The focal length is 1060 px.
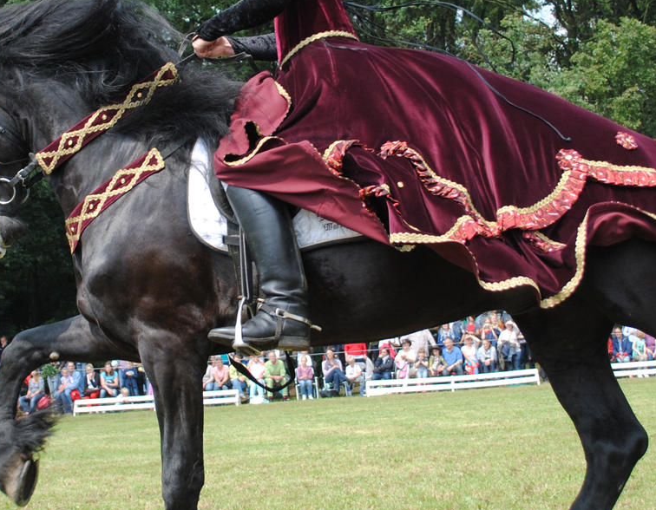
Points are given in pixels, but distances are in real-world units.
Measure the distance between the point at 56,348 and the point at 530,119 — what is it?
2813 millimetres

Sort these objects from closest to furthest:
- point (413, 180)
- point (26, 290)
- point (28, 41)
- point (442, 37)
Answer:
point (413, 180) → point (28, 41) → point (442, 37) → point (26, 290)

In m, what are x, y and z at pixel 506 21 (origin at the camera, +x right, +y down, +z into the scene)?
(5.55, -7.29, 32.63)

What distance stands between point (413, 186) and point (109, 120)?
180 cm

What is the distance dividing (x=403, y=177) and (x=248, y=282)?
899 mm

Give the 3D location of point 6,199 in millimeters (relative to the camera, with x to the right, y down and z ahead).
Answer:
(-1749, -304, 5948)

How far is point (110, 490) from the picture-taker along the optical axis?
9.99 meters

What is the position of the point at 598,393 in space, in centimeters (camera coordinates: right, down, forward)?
(148, 76, 577)

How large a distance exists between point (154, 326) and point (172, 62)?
1.55 m

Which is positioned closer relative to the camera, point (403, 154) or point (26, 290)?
point (403, 154)

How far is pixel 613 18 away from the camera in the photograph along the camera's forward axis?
121 feet

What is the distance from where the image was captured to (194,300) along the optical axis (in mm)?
5298

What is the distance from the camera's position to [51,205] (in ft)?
115

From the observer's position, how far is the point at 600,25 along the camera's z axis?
108 feet

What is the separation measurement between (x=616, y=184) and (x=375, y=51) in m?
1.41

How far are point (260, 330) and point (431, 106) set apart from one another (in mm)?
1414

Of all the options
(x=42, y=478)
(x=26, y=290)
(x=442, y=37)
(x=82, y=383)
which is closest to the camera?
(x=42, y=478)

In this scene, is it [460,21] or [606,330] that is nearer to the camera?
[606,330]

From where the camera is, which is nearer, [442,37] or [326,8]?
[326,8]

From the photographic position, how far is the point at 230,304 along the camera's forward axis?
5.31 meters

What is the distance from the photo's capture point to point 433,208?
4.96m

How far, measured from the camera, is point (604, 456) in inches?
220

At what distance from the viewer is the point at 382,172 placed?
16.6ft
